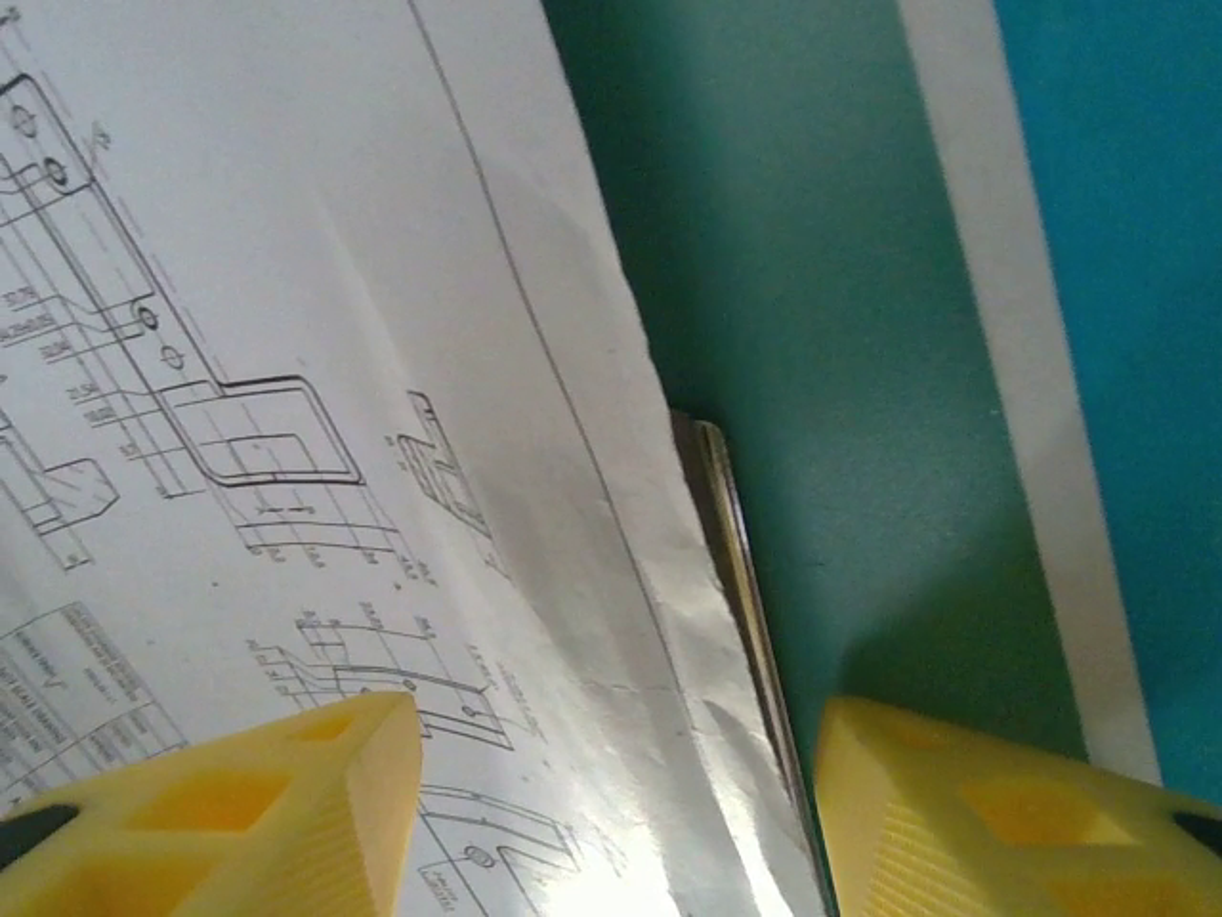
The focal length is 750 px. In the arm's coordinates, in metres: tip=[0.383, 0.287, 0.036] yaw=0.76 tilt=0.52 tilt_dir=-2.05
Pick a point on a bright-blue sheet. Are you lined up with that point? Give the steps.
Bright-blue sheet: at (1137, 249)
Where the gripper would land: (625, 715)
Offset right in the picture: about 0.035 m
Offset up in the picture: about 0.063 m
Picture right, in the arm's axes = (cos(yaw), sin(yaw)) = (cos(0.76), sin(0.76)) = (0.725, 0.689)
Picture up, in the arm's axes = (-sin(yaw), cos(yaw)) = (-0.689, 0.725)
Move = offset right * picture right + offset up * picture up = 0.035 * (0.725, 0.689) + 0.063 * (-0.689, 0.725) = (-0.018, 0.070) m
Goal = tip + move = (0.383, 0.287) + (-0.018, 0.070) = (0.365, 0.357) m
Distance to move = sqrt((-0.018)^2 + 0.070^2) = 0.072 m
Lined up (within 0.02 m)? 0.072 >= 0.02, so no
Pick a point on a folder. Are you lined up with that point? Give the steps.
Folder: at (802, 230)
Where the gripper would land: (625, 715)
Offset right in the picture: about 0.010 m
Offset up in the picture: about 0.060 m
Picture right, in the arm's axes = (cos(yaw), sin(yaw)) = (cos(0.76), sin(0.76)) = (0.725, 0.689)
Picture up, in the arm's axes = (-sin(yaw), cos(yaw)) = (-0.689, 0.725)
Move = offset right * picture right + offset up * picture up = 0.010 * (0.725, 0.689) + 0.060 * (-0.689, 0.725) = (-0.034, 0.050) m
Goal = tip + move = (0.383, 0.287) + (-0.034, 0.050) = (0.349, 0.337) m
Distance to move = sqrt((-0.034)^2 + 0.050^2) = 0.060 m
Lined up (within 0.02 m)? 0.060 >= 0.02, so no
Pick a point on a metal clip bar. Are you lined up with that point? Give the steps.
Metal clip bar: at (736, 554)
Where the gripper would land: (625, 715)
Offset right in the picture: about 0.010 m
Offset up in the picture: about 0.025 m
Picture right, in the arm's axes = (cos(yaw), sin(yaw)) = (cos(0.76), sin(0.76)) = (0.725, 0.689)
Picture up, in the arm's axes = (-sin(yaw), cos(yaw)) = (-0.689, 0.725)
Move = offset right * picture right + offset up * picture up = 0.010 * (0.725, 0.689) + 0.025 * (-0.689, 0.725) = (-0.010, 0.025) m
Goal = tip + move = (0.383, 0.287) + (-0.010, 0.025) = (0.373, 0.312) m
Distance to move = sqrt((-0.010)^2 + 0.025^2) = 0.027 m
Lined up (within 0.02 m)? 0.027 >= 0.02, so no
